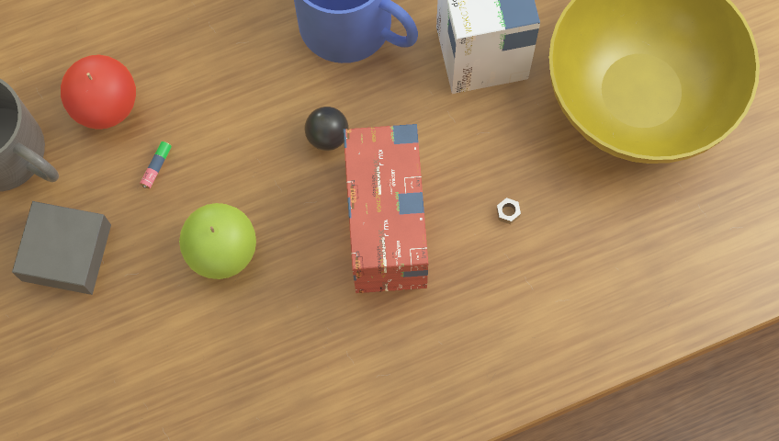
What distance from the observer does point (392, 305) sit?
1.199m

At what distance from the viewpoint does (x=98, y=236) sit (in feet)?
3.904

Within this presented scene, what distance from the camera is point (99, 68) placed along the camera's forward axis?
120.4 cm

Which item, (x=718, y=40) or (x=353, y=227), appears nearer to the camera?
(x=353, y=227)

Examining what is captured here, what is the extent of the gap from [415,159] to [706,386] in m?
0.923

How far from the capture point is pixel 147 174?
4.025 feet

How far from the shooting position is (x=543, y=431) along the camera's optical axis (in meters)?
1.904

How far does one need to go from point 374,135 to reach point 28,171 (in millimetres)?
320

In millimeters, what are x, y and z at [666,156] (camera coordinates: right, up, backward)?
(236, 54, -1162)

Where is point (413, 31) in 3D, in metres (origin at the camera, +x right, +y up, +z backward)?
(0.021, 0.166, -1.199)

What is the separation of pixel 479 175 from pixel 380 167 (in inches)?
4.81

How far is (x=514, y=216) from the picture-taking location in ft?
3.973

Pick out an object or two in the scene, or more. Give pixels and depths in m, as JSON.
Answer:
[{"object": "battery", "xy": [155, 164], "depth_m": 1.229}, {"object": "box", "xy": [386, 209], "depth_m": 1.138}]

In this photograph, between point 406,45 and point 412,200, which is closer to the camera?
point 412,200

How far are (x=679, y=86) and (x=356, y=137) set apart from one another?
0.313m

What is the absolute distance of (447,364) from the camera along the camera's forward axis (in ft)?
3.881

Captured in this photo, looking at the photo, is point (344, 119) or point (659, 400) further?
point (659, 400)

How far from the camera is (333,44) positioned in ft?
4.034
